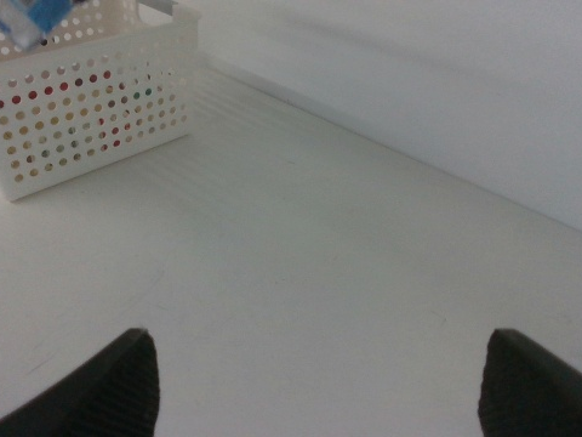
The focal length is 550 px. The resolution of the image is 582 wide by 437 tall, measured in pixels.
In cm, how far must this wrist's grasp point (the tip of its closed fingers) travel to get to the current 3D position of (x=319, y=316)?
33.5

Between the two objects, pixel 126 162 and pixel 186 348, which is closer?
pixel 186 348

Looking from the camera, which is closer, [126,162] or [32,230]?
[32,230]

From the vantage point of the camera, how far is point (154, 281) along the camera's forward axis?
0.472 m

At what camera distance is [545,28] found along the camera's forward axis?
51.1cm

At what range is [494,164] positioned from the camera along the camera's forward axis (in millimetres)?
606

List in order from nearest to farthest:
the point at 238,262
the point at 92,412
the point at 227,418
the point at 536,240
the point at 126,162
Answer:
the point at 92,412 → the point at 227,418 → the point at 238,262 → the point at 536,240 → the point at 126,162

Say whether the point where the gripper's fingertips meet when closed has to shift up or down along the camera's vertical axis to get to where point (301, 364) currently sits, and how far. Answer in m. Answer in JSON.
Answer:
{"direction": "down", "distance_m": 0.076}

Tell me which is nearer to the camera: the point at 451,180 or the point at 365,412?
the point at 365,412

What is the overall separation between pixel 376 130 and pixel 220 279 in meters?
0.322

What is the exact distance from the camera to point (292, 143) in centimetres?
69.3

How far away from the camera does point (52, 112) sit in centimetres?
52.5

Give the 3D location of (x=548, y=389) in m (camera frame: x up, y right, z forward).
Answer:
(-0.028, 0.042, 0.091)

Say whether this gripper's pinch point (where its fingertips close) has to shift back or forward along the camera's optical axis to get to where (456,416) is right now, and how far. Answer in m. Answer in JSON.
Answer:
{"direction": "forward", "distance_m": 0.263}

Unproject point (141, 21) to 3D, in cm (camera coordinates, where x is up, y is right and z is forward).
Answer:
(24.4, -18.6, 68.2)

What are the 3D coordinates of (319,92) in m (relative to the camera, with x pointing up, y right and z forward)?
(0.167, 0.038, 0.733)

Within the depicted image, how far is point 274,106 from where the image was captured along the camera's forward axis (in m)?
0.780

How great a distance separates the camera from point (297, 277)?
0.488 m

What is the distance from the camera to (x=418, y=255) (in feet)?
1.717

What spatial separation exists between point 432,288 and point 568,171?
0.200m

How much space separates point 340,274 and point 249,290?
3.34 inches

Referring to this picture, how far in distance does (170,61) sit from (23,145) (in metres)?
0.180

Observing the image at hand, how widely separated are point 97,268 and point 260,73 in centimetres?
42.4

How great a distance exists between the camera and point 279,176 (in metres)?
0.625

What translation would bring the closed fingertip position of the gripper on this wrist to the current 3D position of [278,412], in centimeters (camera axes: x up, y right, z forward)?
(-10.0, -1.5, 25.6)

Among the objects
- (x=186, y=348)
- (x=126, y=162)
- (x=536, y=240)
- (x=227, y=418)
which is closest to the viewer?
(x=227, y=418)

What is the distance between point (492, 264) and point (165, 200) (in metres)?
0.331
